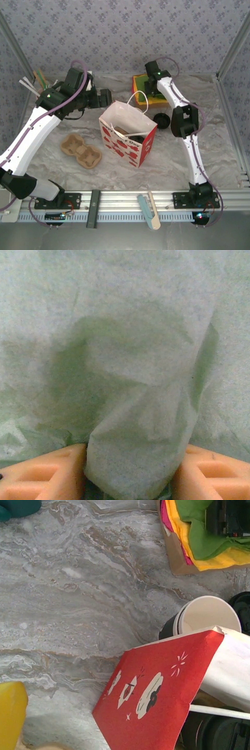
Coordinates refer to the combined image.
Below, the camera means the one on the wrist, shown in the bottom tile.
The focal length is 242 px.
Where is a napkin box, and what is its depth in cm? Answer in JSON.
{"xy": [173, 546], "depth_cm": 43.4}
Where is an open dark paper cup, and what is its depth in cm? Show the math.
Location: (208, 618)
Opposite edges: (169, 619), (235, 612)
Size in the image = sqrt((235 - 169)^2 + (619 - 612)^2) = 66 px
Physical size: about 9.5 cm
Distance from the camera = focal length * physical size / size in the image = 242 * 9.5 / 66 = 34.8 cm
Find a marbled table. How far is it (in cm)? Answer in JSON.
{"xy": [65, 596], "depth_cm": 39.8}
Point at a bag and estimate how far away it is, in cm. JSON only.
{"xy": [158, 688], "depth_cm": 18.7}
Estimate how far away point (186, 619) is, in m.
0.309
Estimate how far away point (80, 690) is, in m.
0.369
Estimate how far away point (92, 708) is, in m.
0.368
